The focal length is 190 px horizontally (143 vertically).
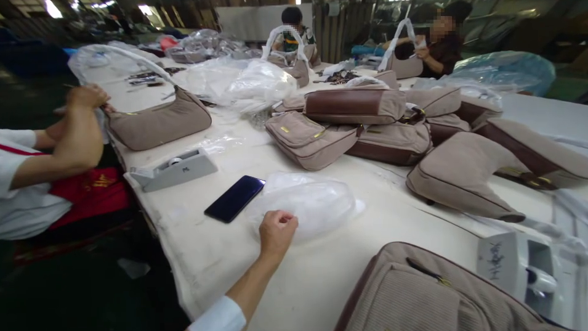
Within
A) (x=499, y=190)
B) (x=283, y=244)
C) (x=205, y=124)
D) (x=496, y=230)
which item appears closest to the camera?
(x=283, y=244)

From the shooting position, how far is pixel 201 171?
637 millimetres

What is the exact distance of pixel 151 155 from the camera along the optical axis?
776 mm

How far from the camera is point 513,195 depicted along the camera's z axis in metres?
0.533

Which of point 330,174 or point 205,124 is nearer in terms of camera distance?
point 330,174

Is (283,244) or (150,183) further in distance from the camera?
(150,183)

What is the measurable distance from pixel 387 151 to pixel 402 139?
62 mm

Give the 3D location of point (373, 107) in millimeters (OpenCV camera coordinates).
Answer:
(223, -216, 509)

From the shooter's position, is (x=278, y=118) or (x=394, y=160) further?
(x=278, y=118)

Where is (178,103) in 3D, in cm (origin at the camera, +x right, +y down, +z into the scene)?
(-45.2, -32.1, 75.2)

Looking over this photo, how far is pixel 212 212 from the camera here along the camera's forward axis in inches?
21.42

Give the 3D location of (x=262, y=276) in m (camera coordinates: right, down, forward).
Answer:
(-0.048, 0.231, 0.332)

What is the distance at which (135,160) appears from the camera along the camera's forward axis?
0.773 m

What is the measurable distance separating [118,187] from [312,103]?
0.873 metres

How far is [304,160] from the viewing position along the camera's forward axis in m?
0.534

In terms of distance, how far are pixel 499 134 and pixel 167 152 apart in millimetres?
1198

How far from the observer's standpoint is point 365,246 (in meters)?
0.432

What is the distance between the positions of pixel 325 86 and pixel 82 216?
1.396 meters

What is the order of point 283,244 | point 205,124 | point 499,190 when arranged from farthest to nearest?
point 205,124 → point 499,190 → point 283,244

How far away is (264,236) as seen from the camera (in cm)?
38.5

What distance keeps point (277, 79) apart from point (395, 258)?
86.4 centimetres

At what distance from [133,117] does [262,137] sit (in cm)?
46.9

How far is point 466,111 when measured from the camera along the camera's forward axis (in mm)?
681
